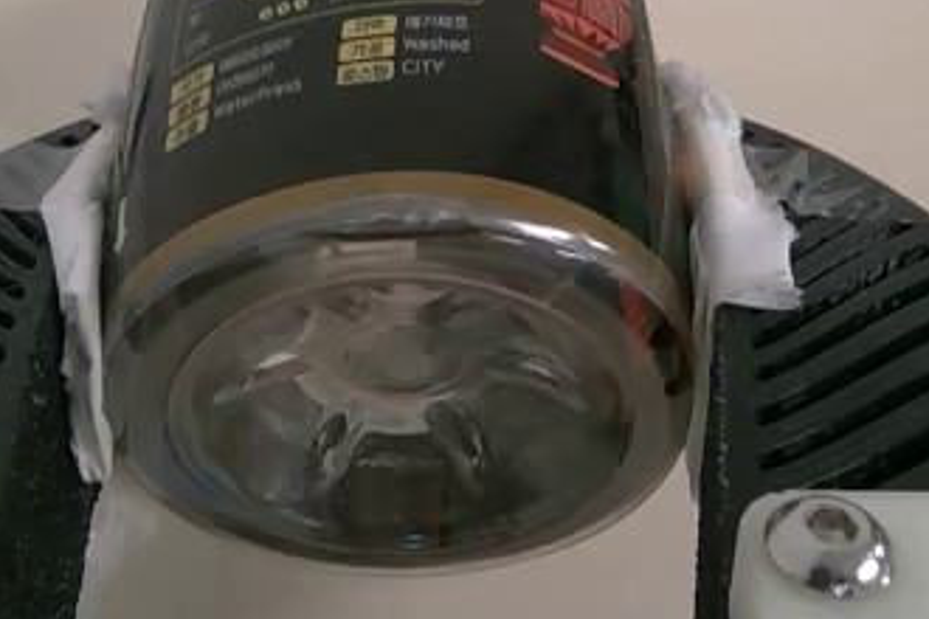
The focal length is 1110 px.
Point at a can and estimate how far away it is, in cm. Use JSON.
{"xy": [401, 327], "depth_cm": 9.8}
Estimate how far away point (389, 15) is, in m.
0.10
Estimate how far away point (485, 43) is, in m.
0.10
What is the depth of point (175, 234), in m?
0.09
